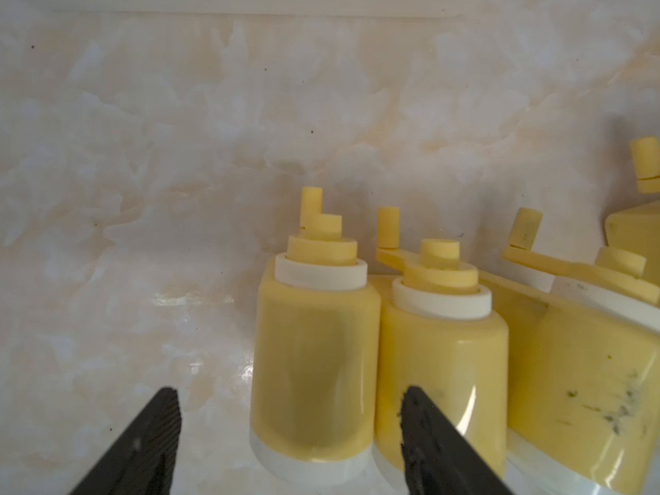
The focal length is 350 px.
Before I do anything, I need to know how wide the yellow bottle-shaped plastic sharpener at [319, 305] is. Use cm. Tell me briefly.

Looks like 4.3 cm.

What depth would a depth sensor at the camera report for the yellow bottle-shaped plastic sharpener at [319, 305] (cm)? Tell me briefly.

Depth: 11.5 cm.

